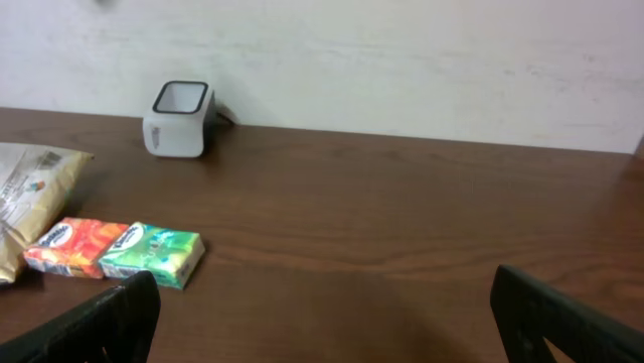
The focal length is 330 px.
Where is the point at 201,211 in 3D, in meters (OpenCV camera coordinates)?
(-0.139, 0.037, 0.388)

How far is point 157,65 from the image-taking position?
0.557 m

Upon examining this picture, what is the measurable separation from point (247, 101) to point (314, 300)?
403 mm

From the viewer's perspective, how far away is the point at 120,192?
0.412 m

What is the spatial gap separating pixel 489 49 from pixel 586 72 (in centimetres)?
16.2

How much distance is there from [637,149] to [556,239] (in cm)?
37.6

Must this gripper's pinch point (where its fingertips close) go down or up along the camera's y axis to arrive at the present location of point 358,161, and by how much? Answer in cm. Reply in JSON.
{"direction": "up", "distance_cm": 6.3}

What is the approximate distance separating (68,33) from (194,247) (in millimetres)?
493

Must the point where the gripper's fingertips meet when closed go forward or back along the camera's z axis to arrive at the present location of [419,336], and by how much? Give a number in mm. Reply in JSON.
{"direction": "forward", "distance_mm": 165}

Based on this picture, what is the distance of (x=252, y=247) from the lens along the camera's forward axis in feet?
1.114

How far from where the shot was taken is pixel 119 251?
284 mm

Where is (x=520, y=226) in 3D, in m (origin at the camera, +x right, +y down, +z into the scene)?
(0.241, 0.055, 0.388)

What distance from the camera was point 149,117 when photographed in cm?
46.9

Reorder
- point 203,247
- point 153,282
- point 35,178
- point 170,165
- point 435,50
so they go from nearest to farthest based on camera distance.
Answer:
1. point 153,282
2. point 203,247
3. point 35,178
4. point 170,165
5. point 435,50

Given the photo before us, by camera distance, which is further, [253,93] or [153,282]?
[253,93]

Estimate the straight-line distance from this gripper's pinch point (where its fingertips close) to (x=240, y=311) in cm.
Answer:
20.5

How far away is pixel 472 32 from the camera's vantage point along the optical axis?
0.496 metres

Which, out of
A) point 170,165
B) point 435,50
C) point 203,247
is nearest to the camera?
point 203,247

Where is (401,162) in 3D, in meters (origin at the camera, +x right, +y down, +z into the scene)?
(0.129, -0.027, 0.510)

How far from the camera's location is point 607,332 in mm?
60

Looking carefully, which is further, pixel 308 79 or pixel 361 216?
pixel 308 79

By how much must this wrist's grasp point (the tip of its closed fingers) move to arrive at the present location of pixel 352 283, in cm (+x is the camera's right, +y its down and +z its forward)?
(3.1, 6.2, 20.9)

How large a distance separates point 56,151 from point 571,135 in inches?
30.59

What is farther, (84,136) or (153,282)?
(84,136)

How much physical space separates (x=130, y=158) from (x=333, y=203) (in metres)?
0.316

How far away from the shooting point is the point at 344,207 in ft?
1.330

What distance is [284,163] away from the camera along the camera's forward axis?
49.2 centimetres
